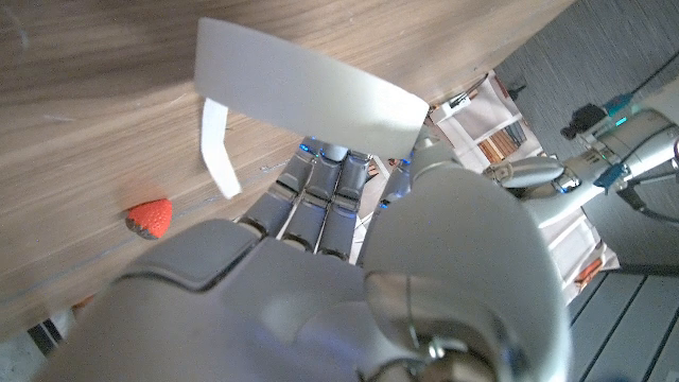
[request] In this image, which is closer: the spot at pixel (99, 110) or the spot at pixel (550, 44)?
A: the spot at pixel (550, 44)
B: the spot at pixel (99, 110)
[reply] B
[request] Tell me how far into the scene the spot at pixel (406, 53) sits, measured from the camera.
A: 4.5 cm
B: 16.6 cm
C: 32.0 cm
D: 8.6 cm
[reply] C
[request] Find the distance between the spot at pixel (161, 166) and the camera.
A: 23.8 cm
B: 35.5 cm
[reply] A
